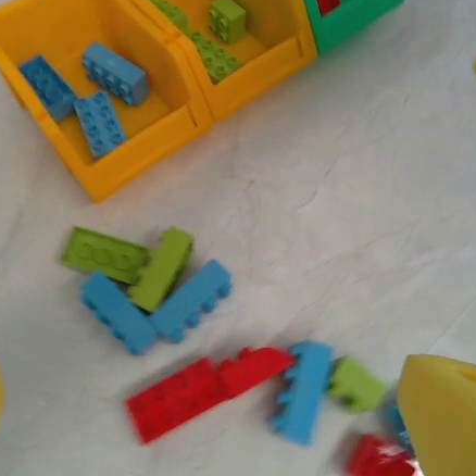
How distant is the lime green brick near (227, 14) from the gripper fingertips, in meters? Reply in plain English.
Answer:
approx 0.387 m
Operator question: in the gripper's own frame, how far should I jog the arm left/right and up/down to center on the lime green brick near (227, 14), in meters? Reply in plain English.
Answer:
It's 0.030 m right and 0.068 m up.
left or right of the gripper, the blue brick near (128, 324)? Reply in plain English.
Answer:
From what I can see, left.
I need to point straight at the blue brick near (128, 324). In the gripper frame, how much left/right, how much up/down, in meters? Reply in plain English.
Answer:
Move 0.046 m left and 0.121 m down.
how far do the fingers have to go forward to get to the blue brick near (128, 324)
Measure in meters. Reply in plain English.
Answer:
0.161 m forward.
